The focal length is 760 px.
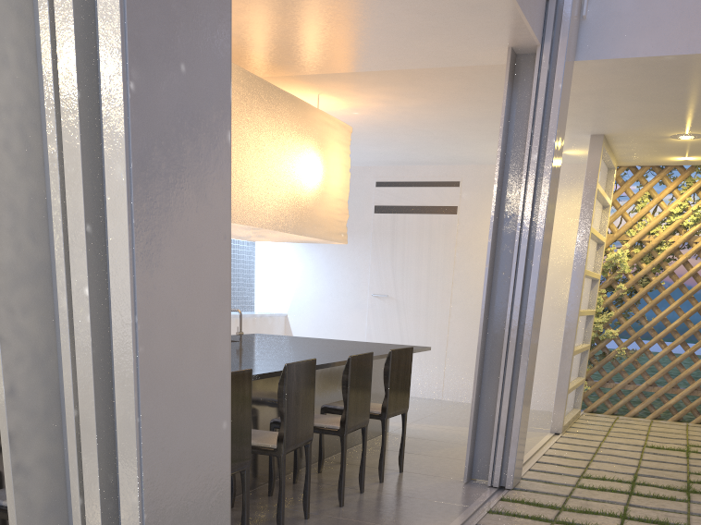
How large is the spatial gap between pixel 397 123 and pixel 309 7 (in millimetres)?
1323

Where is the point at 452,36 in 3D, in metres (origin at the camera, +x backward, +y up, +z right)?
(-2.36, 0.55, 0.27)

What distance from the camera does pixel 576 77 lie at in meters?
2.69

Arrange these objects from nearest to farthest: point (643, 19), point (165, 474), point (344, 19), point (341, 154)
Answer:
1. point (165, 474)
2. point (344, 19)
3. point (643, 19)
4. point (341, 154)

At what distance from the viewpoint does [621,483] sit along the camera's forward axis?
2.49 meters

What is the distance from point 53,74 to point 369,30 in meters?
1.76

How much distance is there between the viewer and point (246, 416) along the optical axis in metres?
1.57

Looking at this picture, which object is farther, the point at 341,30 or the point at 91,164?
the point at 341,30

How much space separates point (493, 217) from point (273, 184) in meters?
0.73

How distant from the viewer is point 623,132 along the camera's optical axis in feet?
11.3

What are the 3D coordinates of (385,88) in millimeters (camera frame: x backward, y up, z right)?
(-2944, 542, 115)

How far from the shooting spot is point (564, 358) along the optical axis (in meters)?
3.48

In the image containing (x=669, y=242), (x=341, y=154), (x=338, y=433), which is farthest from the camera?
(x=669, y=242)

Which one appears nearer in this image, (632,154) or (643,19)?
(643,19)

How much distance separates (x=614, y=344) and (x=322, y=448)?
33.9ft

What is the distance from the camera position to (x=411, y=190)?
4.55 metres

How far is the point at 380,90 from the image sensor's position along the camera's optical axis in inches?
117

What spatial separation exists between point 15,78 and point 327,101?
2.47 meters

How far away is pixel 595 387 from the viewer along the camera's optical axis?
4.23m

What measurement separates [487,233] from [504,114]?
78.6 inches

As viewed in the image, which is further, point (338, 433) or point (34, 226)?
point (338, 433)

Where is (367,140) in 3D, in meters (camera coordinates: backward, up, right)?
(-3.89, 0.51, 0.08)

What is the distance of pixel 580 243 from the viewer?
11.5 feet
